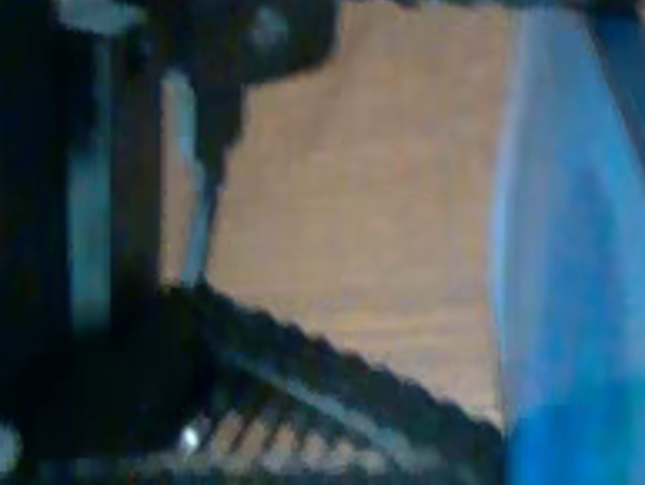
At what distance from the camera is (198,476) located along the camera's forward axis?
163 mm

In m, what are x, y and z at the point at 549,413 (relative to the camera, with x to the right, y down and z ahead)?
(0.028, 0.021, 0.130)

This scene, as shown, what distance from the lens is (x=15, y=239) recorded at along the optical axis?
164 mm

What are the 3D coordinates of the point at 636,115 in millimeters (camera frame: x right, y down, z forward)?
(30, -12, 100)

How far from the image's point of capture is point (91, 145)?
0.174m

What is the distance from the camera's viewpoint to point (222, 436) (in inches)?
6.86

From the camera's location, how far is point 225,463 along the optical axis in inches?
6.53

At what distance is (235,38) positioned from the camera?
221 mm

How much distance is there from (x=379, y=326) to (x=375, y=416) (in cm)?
25.5

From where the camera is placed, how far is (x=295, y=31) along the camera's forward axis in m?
0.235

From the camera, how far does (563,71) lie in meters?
0.128

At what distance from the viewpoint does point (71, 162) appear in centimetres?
17.6

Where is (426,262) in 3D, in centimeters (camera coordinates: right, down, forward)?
(3.9, 0.7, 39.9)
